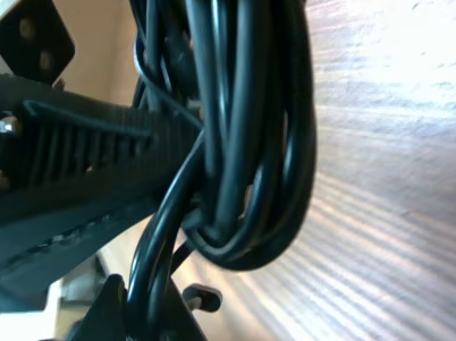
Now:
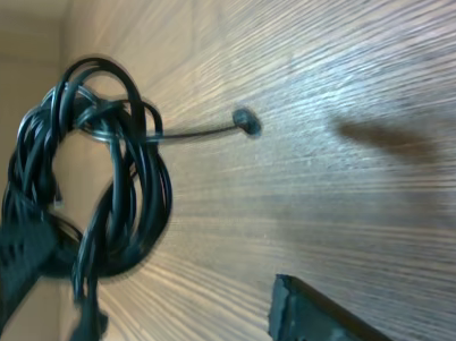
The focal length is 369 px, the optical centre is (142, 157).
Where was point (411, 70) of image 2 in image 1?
out of view
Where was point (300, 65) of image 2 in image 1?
out of view
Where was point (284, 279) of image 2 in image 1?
on the gripper
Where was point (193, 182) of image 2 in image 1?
hidden
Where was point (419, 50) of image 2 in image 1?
out of view
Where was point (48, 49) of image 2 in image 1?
out of view
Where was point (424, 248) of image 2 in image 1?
out of view
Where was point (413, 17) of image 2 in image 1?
out of view
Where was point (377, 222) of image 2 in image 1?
out of view
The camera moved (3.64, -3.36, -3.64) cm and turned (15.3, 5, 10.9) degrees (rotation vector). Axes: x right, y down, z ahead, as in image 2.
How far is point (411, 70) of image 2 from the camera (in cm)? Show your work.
Same point in image 1: out of view, so can't triangulate
Depth by eye ≈ 14.7 cm
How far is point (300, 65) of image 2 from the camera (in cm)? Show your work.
Same point in image 1: out of view, so can't triangulate
Depth by eye ≈ 20.0 cm
